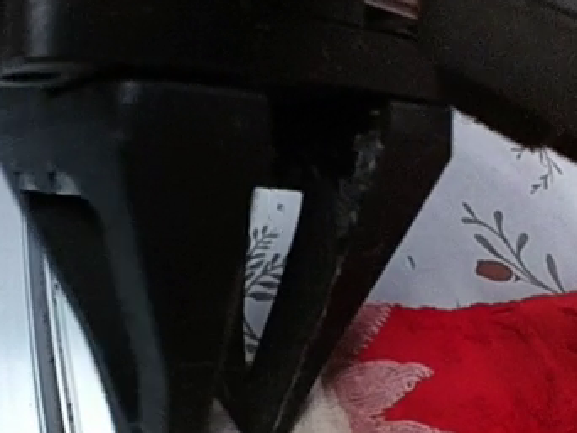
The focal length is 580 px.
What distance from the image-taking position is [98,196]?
0.215 feet

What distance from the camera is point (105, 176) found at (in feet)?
0.202

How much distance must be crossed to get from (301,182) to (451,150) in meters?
0.026

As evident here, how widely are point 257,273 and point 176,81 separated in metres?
0.097

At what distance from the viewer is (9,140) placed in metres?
0.089

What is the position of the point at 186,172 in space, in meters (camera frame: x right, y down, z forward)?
(-0.011, -0.005, 0.064)

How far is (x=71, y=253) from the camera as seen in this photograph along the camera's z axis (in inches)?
3.94

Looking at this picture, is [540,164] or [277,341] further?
[540,164]

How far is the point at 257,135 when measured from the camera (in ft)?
0.221

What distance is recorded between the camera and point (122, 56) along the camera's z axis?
5.4 cm

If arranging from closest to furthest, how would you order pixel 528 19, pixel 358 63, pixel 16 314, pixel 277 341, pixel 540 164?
pixel 528 19, pixel 358 63, pixel 277 341, pixel 16 314, pixel 540 164

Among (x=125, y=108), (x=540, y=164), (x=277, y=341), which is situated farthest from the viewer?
(x=540, y=164)

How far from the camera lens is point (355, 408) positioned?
0.354 feet

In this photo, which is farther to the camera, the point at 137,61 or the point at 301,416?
the point at 301,416

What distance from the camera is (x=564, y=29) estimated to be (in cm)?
3.3

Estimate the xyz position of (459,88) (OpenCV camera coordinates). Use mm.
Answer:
(14, -11, 46)

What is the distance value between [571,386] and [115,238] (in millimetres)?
98

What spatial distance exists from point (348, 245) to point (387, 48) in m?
0.030

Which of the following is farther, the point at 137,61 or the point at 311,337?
the point at 311,337

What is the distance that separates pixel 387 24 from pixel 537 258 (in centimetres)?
9.8

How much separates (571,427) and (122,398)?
0.090 m

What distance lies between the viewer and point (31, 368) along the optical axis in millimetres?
134

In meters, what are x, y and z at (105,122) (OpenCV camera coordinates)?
(-0.019, -0.010, 0.057)
